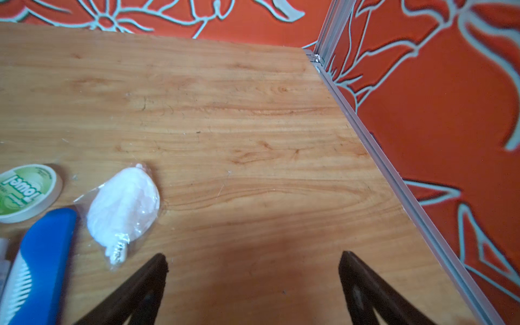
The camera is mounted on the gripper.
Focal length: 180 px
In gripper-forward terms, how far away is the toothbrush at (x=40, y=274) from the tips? Close to 1.0 centimetres.
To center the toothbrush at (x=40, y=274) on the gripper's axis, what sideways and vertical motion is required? It's 13.8 centimetres to the left and 2.7 centimetres down in the gripper's frame.
